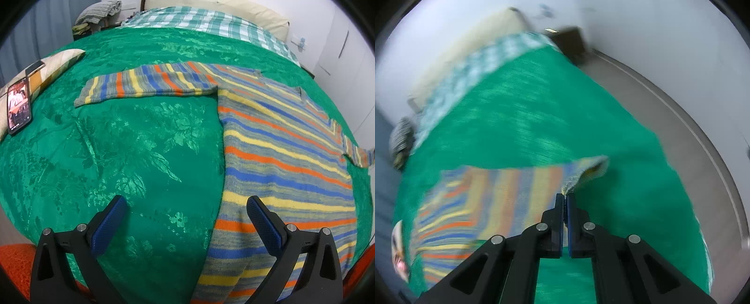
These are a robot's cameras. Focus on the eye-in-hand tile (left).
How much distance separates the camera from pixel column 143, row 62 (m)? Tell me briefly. Around 0.281 m.
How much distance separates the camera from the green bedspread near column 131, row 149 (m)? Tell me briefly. Around 0.155 m.
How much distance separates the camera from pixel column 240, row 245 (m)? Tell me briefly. Around 0.110 m.
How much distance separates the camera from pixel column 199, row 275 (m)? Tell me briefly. Around 0.097 m.
